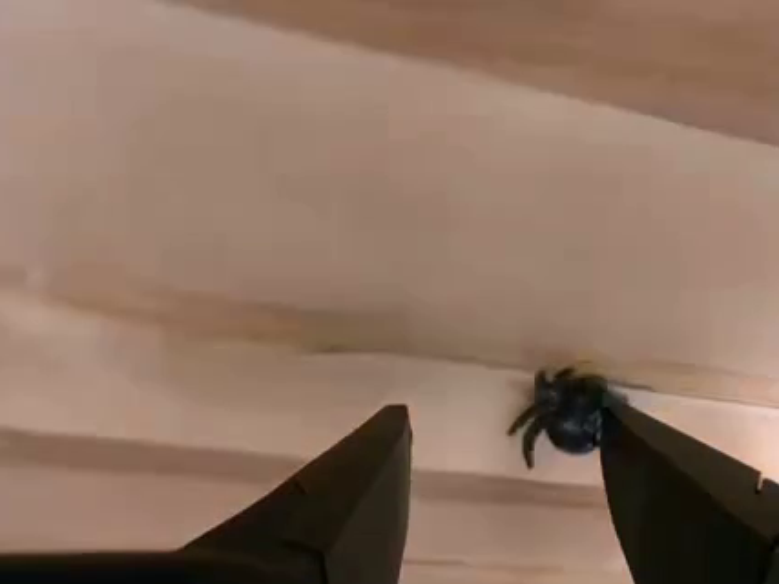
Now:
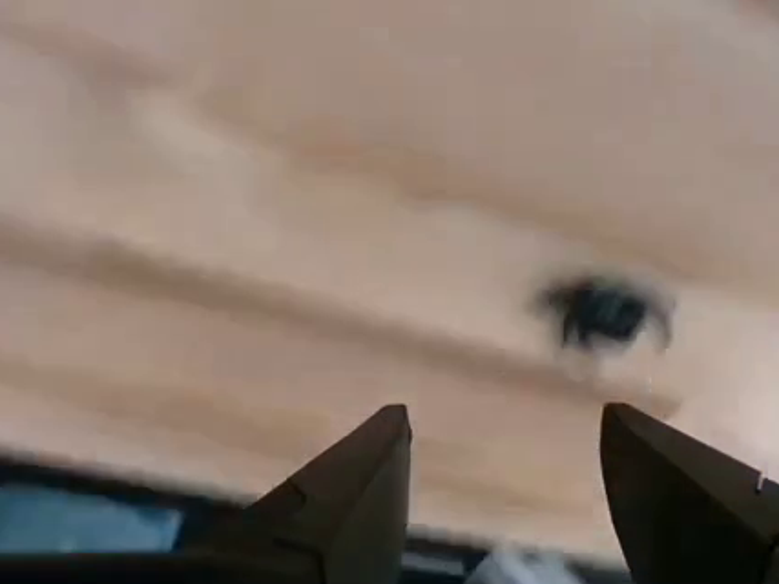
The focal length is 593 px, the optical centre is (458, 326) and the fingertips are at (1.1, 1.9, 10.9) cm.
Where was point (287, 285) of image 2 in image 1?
[187, 440]
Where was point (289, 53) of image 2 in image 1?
[130, 233]
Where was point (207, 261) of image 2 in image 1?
[90, 431]
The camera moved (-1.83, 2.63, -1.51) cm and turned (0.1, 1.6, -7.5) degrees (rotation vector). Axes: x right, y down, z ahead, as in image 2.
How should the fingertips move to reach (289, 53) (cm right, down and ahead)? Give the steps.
Match in image 1: (130, 233)
Lens distortion: small
Corrected for the turn = (130, 233) rotated by (-0.1, -1.6, 7.5) degrees = (123, 189)
Parallax in x = 123 - 289 = -166 px
Pixels from centre = 123 - 458 = -335 px
Depth = (focal length * move right - pixels from centre * move ahead) / parallax = (593 * (-1.83) - (-335) * (-1.51)) / (-166) = (-1085.19 - 505.85) / (-166) = -1591.04 / (-166) = 9.6 cm
Right of the camera = (x - centre x) * depth / focal length = (289 - 458) * 9.6 / 593 = -2.7 cm
Down from the camera = (y - centre y) * depth / focal length = (53 - 326) * 9.6 / 593 = -4.4 cm
Offset = (right, down, depth) - fingertips = (-2.7, -4.4, 9.6) - (1.1, 1.9, 10.9) = (-3.8, -6.3, -1.3) cm
Between the fingers? no
